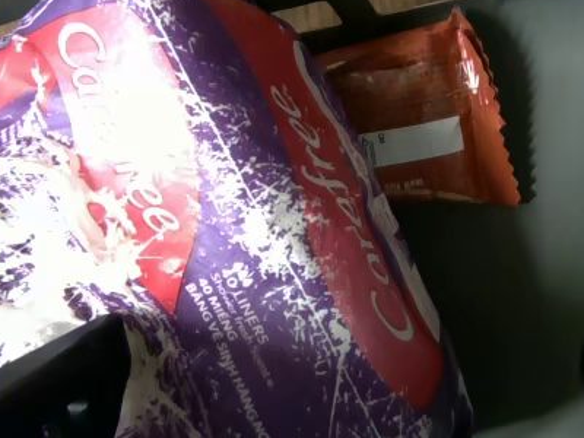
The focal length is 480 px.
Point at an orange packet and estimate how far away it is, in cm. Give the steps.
Position in the image: (410, 79)
Endpoints: (395, 36), (450, 199)
Apparent span = sqrt((450 - 395)**2 + (199 - 36)**2) = 172 px
Real span ~ 4.5 cm
Distance from the camera = focal length * real span / apparent span = 480 * 4.5 / 172 = 12.6 cm
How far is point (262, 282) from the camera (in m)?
0.083
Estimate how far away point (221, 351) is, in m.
0.085
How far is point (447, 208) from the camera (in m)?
0.132
